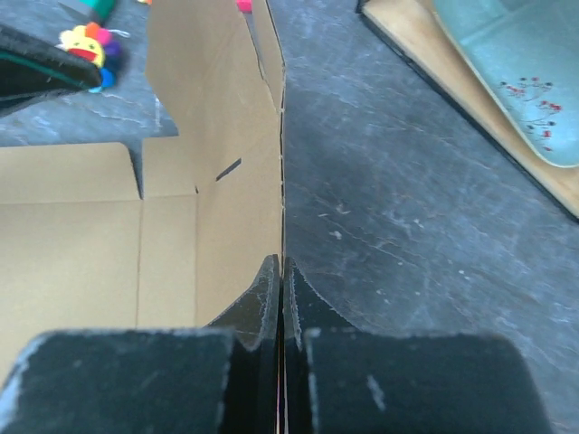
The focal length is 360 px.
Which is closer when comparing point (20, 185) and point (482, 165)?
point (482, 165)

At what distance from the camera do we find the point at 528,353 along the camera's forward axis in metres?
0.307

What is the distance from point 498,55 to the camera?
1.050ft

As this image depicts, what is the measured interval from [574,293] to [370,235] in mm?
186

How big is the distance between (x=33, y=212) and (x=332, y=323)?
15.10 inches

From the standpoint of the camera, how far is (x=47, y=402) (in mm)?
30

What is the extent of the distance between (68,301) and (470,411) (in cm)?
38.5

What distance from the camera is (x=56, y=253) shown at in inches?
13.59

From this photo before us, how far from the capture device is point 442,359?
3.2 centimetres

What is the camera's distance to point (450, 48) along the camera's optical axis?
1.102 ft

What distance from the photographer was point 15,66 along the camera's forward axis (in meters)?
0.145

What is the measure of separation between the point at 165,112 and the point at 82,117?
3.53 inches

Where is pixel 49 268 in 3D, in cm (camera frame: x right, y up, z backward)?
(-23.3, -5.0, -34.3)

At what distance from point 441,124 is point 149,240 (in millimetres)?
306

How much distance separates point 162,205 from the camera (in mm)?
348

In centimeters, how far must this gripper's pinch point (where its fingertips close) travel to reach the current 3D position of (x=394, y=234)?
20.7

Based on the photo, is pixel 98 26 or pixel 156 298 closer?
pixel 156 298

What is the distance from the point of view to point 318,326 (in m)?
0.080

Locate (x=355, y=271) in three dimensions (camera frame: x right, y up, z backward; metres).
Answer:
(0.063, -0.050, -0.327)

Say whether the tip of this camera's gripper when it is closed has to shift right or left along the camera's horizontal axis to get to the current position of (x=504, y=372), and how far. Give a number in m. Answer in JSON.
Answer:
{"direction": "right", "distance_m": 0.021}

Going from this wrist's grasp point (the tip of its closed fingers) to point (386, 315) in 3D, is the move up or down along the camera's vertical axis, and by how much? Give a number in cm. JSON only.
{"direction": "down", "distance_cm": 6.7}

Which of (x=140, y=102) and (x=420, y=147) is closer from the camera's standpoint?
(x=420, y=147)

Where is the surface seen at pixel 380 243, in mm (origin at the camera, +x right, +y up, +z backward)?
(86, -24, -329)

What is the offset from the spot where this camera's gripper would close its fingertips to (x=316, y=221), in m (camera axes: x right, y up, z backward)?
(0.029, 0.018, -0.188)

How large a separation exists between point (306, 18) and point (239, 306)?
361 millimetres
